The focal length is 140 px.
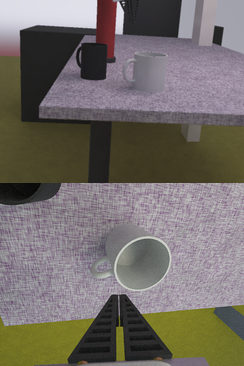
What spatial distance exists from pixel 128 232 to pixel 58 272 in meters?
0.164

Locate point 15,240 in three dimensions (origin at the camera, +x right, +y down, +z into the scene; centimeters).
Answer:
(-18.1, -5.8, 24.0)

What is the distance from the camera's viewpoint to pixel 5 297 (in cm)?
28.5

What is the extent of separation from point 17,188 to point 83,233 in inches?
4.31

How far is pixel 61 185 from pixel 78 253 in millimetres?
112

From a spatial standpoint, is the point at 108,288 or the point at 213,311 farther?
the point at 213,311

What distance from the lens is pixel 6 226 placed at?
0.229 m

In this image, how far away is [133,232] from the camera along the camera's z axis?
0.697 feet

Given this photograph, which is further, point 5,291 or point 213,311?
point 213,311

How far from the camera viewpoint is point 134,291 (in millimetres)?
356

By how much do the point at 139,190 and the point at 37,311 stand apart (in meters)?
0.325

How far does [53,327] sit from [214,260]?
1296 millimetres

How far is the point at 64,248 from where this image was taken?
0.265m

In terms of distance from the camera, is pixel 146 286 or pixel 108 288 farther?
pixel 108 288

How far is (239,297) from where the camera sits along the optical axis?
0.475m

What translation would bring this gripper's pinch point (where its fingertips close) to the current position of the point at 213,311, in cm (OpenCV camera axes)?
(108.0, 41.6, 154.2)

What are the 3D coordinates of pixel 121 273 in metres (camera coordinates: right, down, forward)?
(-0.001, -0.002, 0.266)

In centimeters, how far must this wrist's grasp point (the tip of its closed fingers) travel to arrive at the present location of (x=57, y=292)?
22.4

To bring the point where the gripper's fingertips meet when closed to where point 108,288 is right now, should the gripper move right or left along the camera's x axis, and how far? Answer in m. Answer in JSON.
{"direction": "left", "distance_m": 0.030}

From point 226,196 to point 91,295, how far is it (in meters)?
0.356

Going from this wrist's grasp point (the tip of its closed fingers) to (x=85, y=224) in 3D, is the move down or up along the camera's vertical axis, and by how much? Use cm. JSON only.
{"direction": "up", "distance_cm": 11.2}

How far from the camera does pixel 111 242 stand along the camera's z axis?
239 millimetres

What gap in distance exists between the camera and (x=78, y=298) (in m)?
0.328

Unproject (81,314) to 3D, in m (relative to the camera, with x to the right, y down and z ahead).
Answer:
(-0.101, 0.100, 0.353)

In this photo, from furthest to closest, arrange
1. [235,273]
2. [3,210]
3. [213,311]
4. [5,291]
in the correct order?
[213,311], [235,273], [5,291], [3,210]

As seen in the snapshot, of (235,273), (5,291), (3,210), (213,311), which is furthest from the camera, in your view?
(213,311)

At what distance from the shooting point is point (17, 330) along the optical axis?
1159 millimetres
